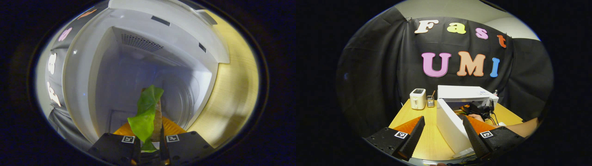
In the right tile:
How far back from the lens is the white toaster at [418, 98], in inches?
approximately 21.6 inches
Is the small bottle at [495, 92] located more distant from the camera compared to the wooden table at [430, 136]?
yes
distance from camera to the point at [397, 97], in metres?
approximately 0.749 metres
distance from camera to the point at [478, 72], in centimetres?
approximately 78.8 centimetres
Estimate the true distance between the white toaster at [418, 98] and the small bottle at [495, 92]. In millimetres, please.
approximately 823 millimetres
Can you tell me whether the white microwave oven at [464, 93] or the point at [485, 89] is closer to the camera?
the white microwave oven at [464, 93]
